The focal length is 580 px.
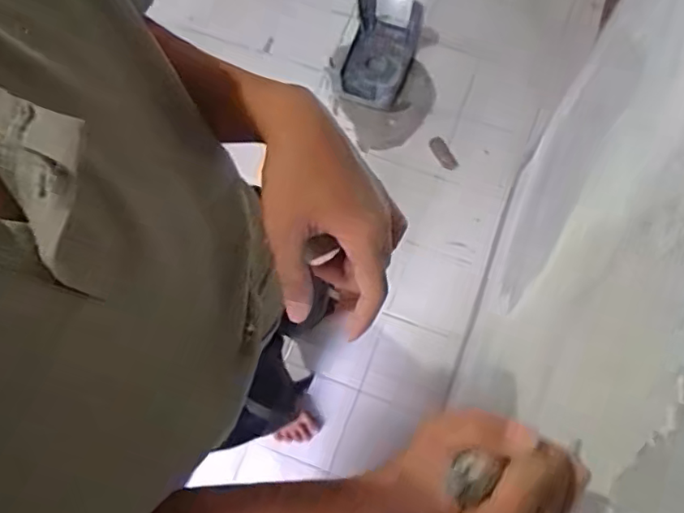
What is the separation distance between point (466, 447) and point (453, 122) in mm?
1442

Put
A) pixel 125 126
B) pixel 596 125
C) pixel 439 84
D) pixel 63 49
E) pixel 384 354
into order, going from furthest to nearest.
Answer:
pixel 439 84, pixel 384 354, pixel 596 125, pixel 125 126, pixel 63 49

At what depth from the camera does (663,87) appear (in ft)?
3.90

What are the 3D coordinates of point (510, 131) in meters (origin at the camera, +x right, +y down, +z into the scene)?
(0.447, -0.329, 1.538)

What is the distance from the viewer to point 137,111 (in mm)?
318

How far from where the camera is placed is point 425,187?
159.6cm

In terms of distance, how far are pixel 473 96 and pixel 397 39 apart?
0.29 metres

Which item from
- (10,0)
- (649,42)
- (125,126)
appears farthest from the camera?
(649,42)

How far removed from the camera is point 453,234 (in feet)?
5.10

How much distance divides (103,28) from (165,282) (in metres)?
0.15

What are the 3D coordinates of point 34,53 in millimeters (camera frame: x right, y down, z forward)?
(-132, -87, 250)

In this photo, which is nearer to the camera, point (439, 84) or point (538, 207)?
point (538, 207)

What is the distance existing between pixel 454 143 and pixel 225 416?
1304 mm

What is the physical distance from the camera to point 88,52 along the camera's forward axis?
28.3 cm

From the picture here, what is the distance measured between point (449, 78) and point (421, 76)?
0.08 metres

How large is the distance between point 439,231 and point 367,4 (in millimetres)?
713

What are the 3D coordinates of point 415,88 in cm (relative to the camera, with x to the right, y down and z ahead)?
(21.6, -48.9, 169.9)

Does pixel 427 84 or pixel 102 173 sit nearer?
pixel 102 173

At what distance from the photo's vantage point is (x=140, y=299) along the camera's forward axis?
0.33 meters

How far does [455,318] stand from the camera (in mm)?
1484

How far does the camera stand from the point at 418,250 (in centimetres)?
156.7

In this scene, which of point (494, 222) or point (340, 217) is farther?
point (494, 222)

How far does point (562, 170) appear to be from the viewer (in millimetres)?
1401
